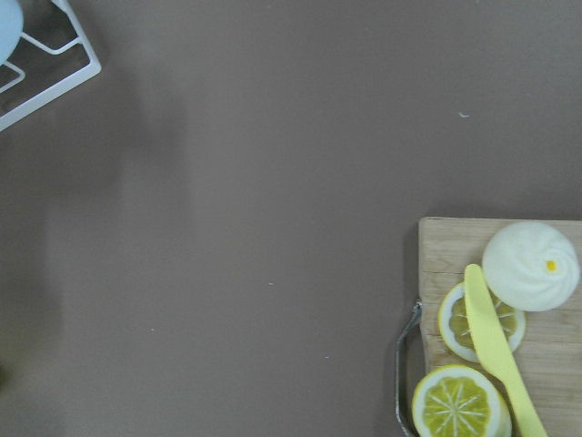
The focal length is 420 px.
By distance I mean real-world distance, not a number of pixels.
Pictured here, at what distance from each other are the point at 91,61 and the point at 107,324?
21.4cm

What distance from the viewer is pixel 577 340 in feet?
0.966

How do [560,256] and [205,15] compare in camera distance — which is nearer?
[560,256]

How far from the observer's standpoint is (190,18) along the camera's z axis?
35.5cm

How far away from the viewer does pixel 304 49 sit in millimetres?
344

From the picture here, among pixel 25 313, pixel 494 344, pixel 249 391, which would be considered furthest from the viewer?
pixel 25 313

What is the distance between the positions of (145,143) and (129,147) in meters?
0.014

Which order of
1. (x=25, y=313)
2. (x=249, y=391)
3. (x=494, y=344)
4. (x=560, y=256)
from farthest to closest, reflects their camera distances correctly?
(x=25, y=313) > (x=249, y=391) > (x=494, y=344) > (x=560, y=256)

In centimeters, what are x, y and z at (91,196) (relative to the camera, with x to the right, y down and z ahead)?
(-16.4, -2.0, 34.7)

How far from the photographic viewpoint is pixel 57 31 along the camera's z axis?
35.7cm

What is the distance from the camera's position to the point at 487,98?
1.077 ft

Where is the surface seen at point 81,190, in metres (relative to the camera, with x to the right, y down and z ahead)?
(-0.173, -0.025, 0.349)

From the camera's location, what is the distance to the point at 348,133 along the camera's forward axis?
0.334 meters

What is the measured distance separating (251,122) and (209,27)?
9.0 centimetres

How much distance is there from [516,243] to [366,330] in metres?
0.121

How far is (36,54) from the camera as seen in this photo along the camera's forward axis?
35.8cm

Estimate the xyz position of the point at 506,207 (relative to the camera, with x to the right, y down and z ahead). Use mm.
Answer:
(162, -11, 320)

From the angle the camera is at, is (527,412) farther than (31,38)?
No

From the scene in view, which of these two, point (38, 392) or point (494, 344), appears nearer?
point (494, 344)

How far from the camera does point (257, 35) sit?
1.145 feet

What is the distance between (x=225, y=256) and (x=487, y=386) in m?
0.206

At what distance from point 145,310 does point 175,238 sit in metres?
0.061

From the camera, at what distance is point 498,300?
295 millimetres
